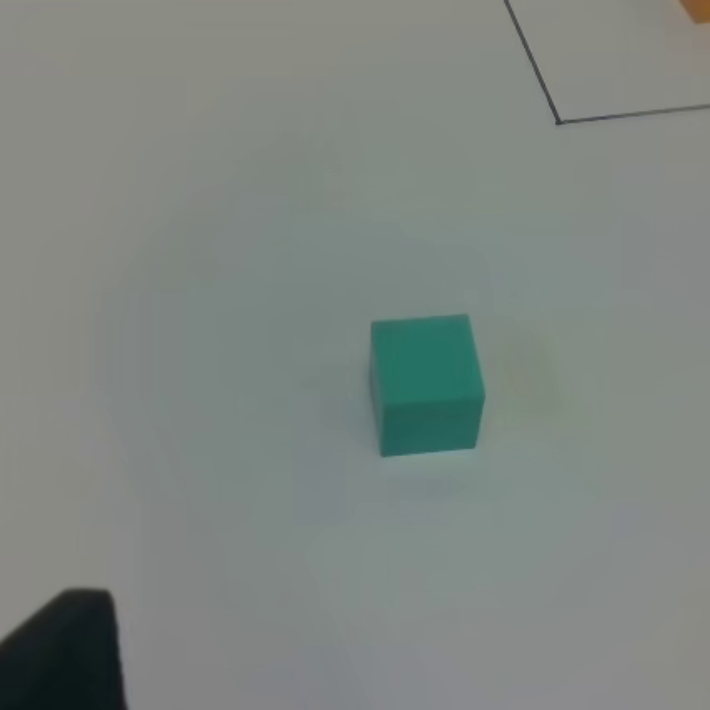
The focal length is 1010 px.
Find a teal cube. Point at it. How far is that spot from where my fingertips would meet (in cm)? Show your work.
Where the fingertips would meet: at (435, 621), depth ≈ 12.4 cm
Teal cube: at (426, 384), depth ≈ 38.5 cm
Ahead = object depth - fingertip depth = 38.5 - 12.4 = 26.1 cm
Right of the fingertips ≈ 0.4 cm
Down from the fingertips ≈ -2.6 cm
Straight-line distance = √(ahead² + right² + down²) = √(26.1² + 0.4² + (-2.6)²) = 26.2 cm
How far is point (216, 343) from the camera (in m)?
0.437
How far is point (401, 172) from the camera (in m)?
0.511
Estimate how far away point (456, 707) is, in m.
0.345
